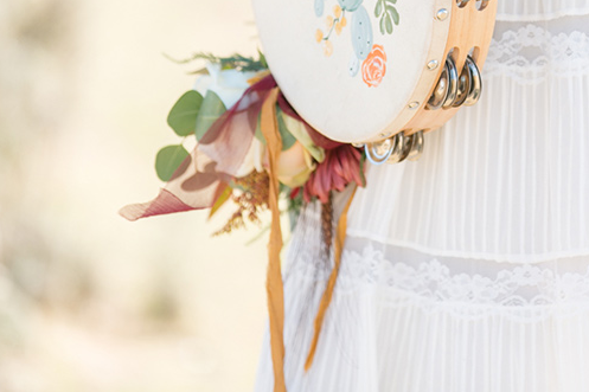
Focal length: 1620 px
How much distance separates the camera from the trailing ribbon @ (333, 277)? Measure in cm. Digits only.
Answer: 125
